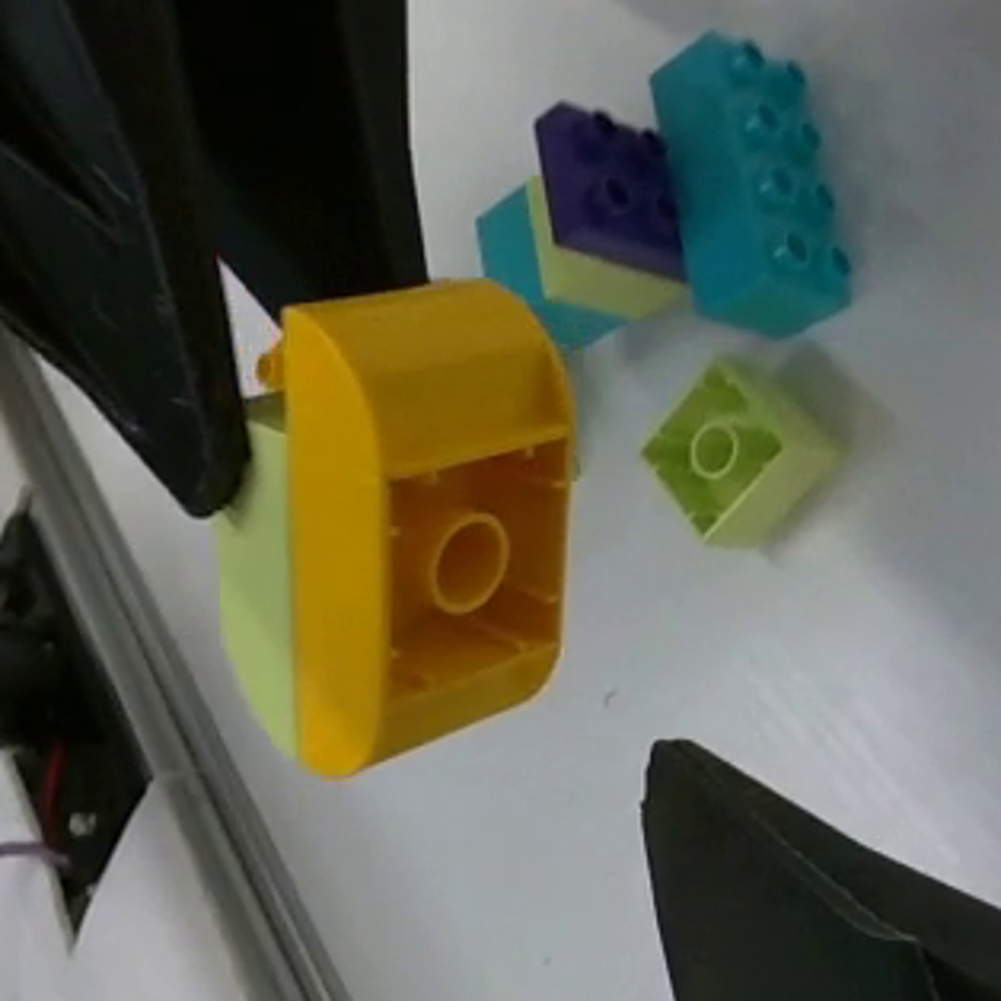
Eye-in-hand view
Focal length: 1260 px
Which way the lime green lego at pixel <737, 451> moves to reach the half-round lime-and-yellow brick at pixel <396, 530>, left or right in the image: left.
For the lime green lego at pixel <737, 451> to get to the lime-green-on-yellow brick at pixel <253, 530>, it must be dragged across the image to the left.
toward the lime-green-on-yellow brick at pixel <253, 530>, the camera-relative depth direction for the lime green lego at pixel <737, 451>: closer
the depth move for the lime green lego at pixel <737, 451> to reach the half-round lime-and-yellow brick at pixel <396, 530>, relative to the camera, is closer
